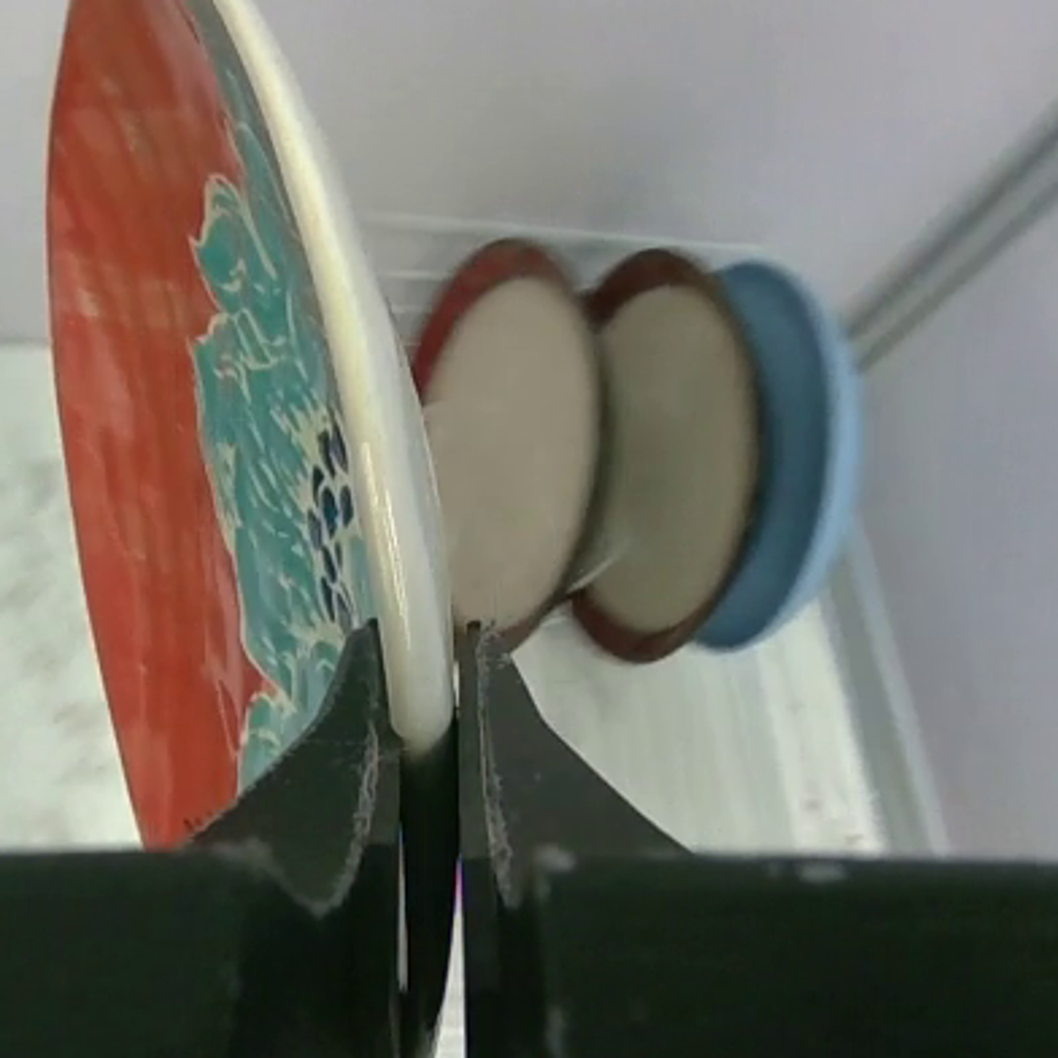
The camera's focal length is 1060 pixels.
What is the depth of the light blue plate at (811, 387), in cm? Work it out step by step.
Physical span ≈ 16.1 cm
Opposite edges: (773, 630), (797, 280)
Span in pixels = √((797 − 773)² + (630 − 280)²) = 351 px
Depth = focal length × physical span / span in pixels = 1060 × 16.1 / 351 = 48.6 cm
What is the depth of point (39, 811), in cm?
49.0
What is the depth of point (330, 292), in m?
0.112
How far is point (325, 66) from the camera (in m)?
0.442
